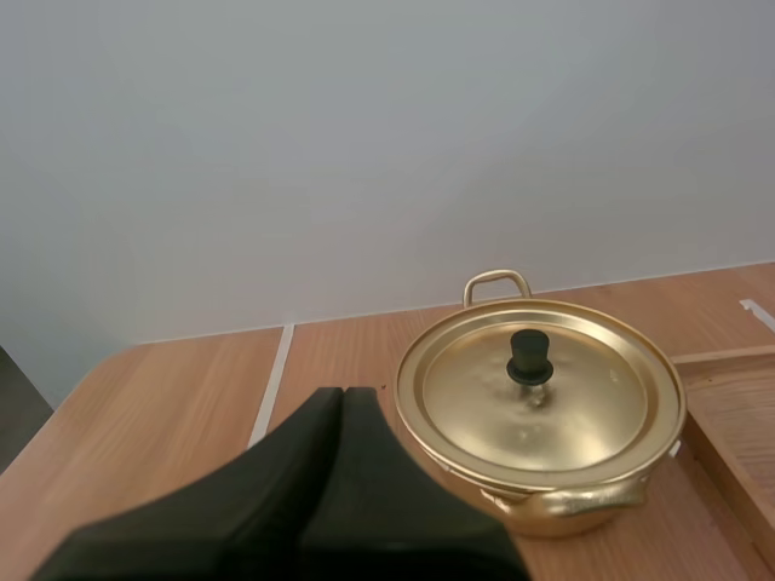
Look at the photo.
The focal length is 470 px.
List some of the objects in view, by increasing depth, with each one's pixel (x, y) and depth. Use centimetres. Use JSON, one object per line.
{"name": "gold metal pot", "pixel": [561, 415], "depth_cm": 26.5}
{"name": "wooden tray", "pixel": [730, 426], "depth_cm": 31.6}

